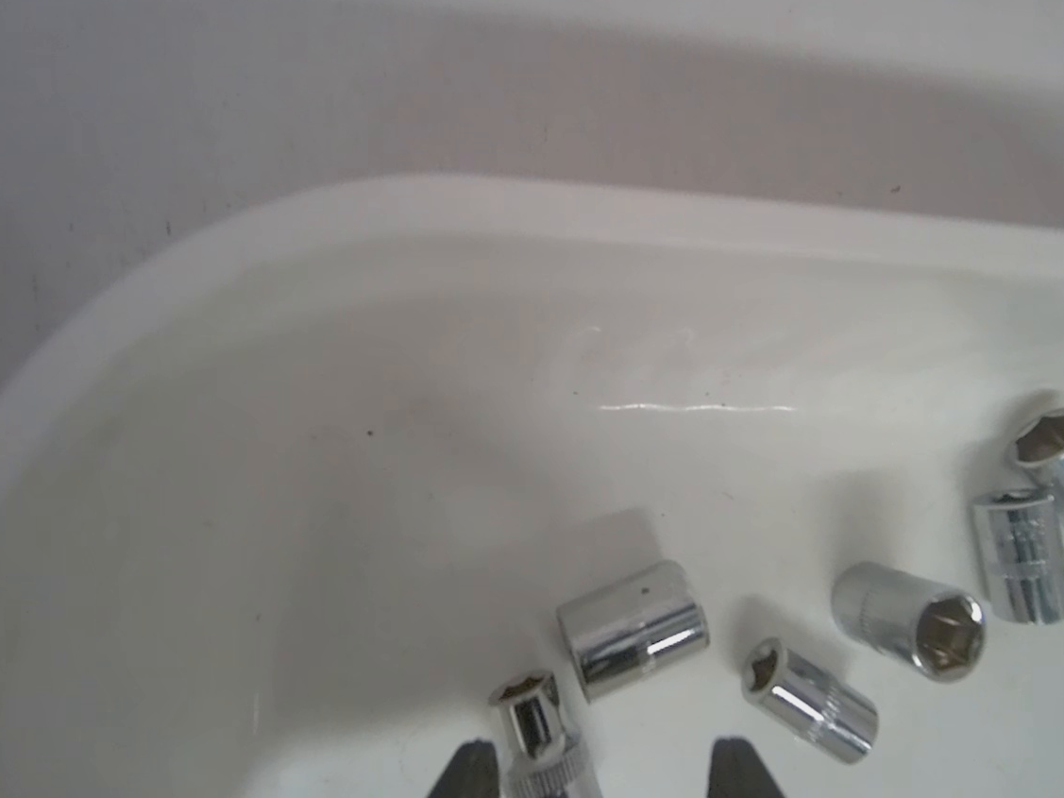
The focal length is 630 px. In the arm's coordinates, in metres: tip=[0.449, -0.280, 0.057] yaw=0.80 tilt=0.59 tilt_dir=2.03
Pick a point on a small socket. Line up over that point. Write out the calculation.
Small socket: pixel (550, 780)
Where the gripper would land: (526, 671)
Gap right in the picture ~ 0.005 m
Gap up in the picture ~ -0.021 m
Picture right, in the arm's axes = (cos(yaw), sin(yaw)) = (cos(0.80), sin(0.80)) = (0.697, 0.717)
Picture up, in the arm's axes = (-sin(yaw), cos(yaw)) = (-0.717, 0.697)
Move = gap right * picture right + gap up * picture up = 0.005 * (0.697, 0.717) + (-0.021) * (-0.717, 0.697) = (0.019, -0.011) m
Target = tip + move = (0.449, -0.280) + (0.019, -0.011) = (0.468, -0.291) m
Length of the move = sqrt(0.019**2 + (-0.011)**2) = 0.022 m
Lined up before moving (within 0.02 m)? 0.022 >= 0.02, so no
